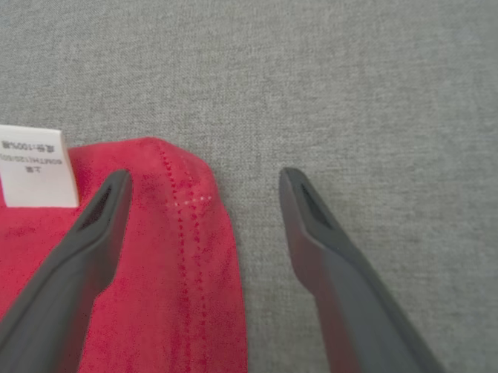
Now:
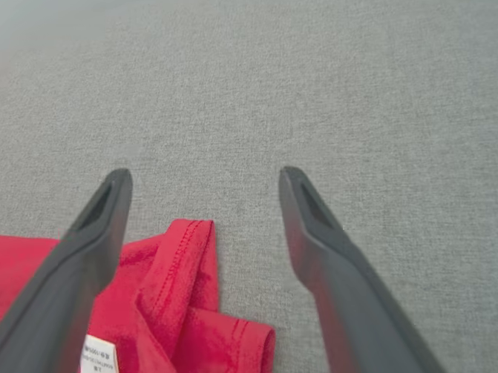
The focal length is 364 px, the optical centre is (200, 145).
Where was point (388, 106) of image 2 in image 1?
[451, 111]
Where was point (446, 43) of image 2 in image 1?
out of view
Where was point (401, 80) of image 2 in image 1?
[472, 52]
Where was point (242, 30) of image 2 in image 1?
out of view
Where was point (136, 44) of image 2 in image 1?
out of view
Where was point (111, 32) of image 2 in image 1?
out of view
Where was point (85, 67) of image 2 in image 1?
out of view
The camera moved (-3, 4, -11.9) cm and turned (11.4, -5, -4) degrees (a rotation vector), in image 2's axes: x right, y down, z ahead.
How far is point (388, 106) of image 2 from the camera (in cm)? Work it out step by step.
In image 1: (451, 111)
Lens distortion: small
Corrected for the turn = (451, 111) rotated by (-11.4, 5, 4) degrees = (502, 204)
Parallax in x = 502 - 388 = 114 px
Pixels from centre = 502 - 200 = 302 px
Depth = (focal length * move right - pixels from centre * move ahead) / parallax = (364 * (-3) - 302 * (-11.9)) / 114 = (-1092 - (-3593.8)) / 114 = 2501.8 / 114 = 21.9 cm
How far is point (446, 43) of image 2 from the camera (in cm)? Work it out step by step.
In image 1: out of view, so can't triangulate
Depth by eye ≈ 22.7 cm
